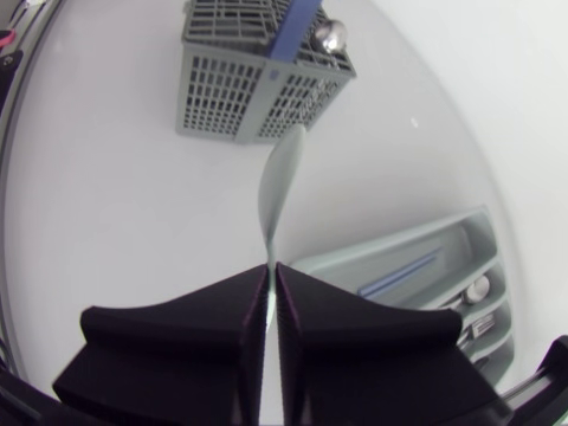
Quick one: depth of the point at [206, 123]?
Options: 0.141m | 0.239m
0.239m
How much distance separates the camera from the point at [168, 45]?
Options: 0.292m | 0.453m | 0.703m
0.292m
Length of the straight line joining the point at [246, 98] and the point at [395, 279]?
Options: 0.253m | 0.153m
0.253m
What's the camera's distance to the point at [101, 221]?
Options: 0.199m | 0.121m
0.199m
Can you measure the point at [168, 45] to the point at [273, 82]?
Options: 0.067m | 0.147m | 0.099m | 0.218m
0.218m
Which one is more distant from the lens: the point at [246, 98] or the point at [202, 20]?
Options: the point at [246, 98] | the point at [202, 20]
the point at [246, 98]
How long would a straight line from the point at [101, 221] to the point at [206, 123] be?
Options: 0.071m | 0.255m | 0.135m
0.135m
